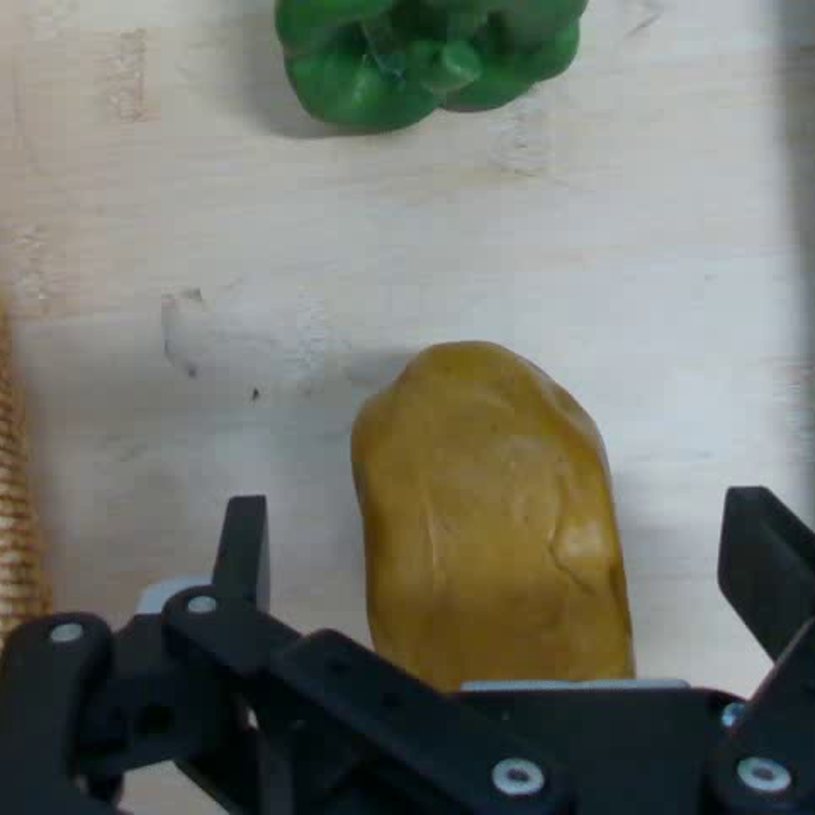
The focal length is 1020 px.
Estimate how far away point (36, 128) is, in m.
0.26
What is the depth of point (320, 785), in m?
0.11
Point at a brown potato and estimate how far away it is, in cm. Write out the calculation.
Pixel: (494, 518)
Edges: (363, 529), (613, 503)
Span in the image = √((613 − 363)² + (529 − 503)²) = 251 px
True span ≈ 4.5 cm
Distance from the camera = focal length × true span ÷ span in the image = 1020 × 4.5 ÷ 251 = 18.3 cm
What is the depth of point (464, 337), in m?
0.23
